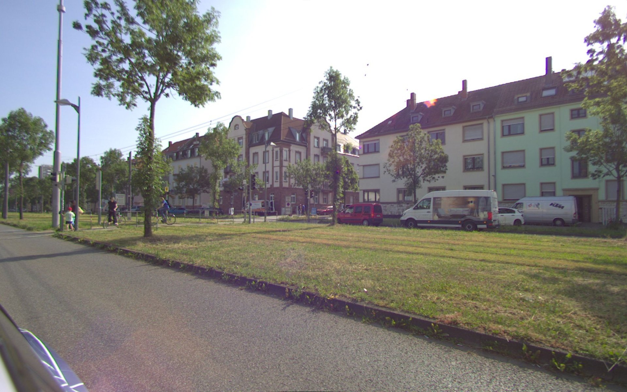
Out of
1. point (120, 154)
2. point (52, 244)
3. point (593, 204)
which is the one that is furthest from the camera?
point (120, 154)

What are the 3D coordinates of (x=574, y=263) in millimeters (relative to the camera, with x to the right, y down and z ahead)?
(5728, 1437, 7022)

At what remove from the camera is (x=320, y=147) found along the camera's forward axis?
199ft

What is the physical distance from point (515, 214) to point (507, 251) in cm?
1744

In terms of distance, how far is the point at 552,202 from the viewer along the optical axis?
27.1 metres

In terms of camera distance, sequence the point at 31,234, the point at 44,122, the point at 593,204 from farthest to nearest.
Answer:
the point at 44,122
the point at 593,204
the point at 31,234

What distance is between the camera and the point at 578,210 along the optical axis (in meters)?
26.6

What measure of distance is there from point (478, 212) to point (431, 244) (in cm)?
1033

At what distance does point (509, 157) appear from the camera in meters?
31.9

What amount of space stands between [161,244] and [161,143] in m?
3.46

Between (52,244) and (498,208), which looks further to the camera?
(498,208)

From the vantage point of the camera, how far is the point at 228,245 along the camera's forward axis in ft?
34.1

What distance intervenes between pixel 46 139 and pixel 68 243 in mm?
24325

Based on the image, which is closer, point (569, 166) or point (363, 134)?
point (569, 166)

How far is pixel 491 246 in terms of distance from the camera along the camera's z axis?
403 inches

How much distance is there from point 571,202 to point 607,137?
25.5 ft

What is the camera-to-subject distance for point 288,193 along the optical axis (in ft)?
178

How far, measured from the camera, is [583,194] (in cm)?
2798

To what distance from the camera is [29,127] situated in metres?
27.9

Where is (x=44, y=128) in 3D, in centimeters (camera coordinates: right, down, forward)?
(-2432, -590, 2999)

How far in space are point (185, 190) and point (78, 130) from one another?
3671 cm

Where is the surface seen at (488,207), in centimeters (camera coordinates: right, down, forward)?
(1039, 73, 1883)

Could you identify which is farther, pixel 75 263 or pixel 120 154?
pixel 120 154
